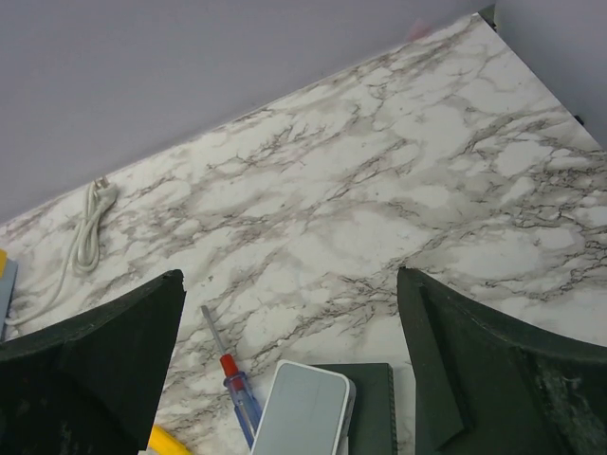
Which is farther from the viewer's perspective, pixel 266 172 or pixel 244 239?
pixel 266 172

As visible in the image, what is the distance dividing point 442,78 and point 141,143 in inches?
19.76

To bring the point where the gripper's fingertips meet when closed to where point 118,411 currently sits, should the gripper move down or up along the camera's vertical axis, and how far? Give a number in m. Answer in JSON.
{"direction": "down", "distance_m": 0.028}

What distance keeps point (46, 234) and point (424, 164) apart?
25.49 inches

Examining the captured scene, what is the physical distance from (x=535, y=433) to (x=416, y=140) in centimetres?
43.8

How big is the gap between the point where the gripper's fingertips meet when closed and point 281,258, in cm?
30.0

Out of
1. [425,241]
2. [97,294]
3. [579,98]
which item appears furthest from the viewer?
[97,294]

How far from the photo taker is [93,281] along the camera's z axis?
54.9 cm

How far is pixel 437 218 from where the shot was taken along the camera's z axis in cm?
40.1

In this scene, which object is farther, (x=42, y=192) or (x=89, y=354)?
(x=42, y=192)

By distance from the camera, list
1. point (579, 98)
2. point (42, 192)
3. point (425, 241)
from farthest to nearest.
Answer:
point (42, 192) > point (579, 98) > point (425, 241)

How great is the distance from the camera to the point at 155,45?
0.518 m

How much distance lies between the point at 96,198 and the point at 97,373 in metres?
0.609

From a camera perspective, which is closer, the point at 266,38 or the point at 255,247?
the point at 255,247

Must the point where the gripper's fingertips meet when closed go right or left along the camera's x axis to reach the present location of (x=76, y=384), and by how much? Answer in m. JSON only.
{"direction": "left", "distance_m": 0.044}

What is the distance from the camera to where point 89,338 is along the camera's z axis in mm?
85

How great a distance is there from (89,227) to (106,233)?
0.026m

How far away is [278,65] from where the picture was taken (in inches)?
22.66

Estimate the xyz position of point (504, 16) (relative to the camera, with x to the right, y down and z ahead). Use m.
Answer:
(0.283, -0.307, 0.527)

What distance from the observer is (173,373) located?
1.382 ft

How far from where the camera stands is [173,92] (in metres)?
0.582

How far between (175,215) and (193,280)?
0.126 metres

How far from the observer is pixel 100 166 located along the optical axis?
67.7 cm

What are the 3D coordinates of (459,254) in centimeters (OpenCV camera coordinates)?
(15.4, 2.4, 37.2)

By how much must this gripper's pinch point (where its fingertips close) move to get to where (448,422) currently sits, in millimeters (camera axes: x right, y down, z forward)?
(44, 32, -51)

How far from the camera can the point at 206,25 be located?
50.8 centimetres

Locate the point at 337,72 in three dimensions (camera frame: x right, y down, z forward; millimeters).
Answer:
(49, -253, 595)
